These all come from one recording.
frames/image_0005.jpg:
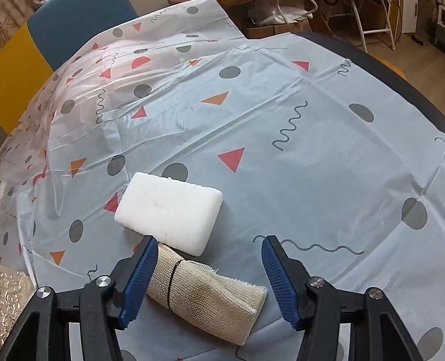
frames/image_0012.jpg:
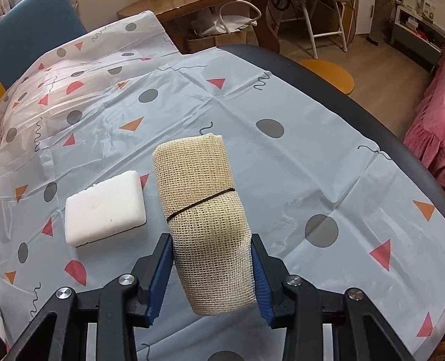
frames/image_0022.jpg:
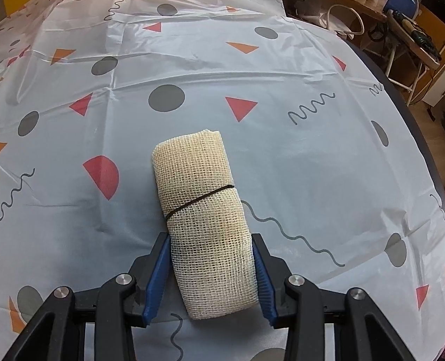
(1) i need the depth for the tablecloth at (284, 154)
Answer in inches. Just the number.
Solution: 6.2
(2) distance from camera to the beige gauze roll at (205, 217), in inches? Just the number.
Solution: 4.3
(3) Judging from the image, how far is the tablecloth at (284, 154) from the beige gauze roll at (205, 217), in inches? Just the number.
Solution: 3.2
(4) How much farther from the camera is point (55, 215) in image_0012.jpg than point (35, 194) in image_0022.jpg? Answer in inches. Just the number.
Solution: 3.5
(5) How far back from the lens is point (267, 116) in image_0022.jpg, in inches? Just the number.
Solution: 6.7
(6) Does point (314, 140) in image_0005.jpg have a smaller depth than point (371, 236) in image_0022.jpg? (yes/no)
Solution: no
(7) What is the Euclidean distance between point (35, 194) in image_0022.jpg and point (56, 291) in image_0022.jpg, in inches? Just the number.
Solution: 4.3
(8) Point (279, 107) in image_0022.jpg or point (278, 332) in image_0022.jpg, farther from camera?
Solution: point (279, 107) in image_0022.jpg
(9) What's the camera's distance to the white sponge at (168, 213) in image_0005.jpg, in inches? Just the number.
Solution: 7.0
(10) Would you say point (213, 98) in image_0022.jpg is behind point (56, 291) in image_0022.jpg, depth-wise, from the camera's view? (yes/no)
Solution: yes
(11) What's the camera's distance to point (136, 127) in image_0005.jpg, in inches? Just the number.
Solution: 10.8
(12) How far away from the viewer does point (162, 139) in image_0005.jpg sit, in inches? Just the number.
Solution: 9.8
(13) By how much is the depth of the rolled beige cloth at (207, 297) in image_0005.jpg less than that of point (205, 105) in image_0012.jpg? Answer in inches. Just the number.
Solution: 5.1
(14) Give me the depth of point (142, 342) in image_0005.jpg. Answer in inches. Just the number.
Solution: 5.5
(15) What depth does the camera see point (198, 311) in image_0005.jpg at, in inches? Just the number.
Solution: 4.9
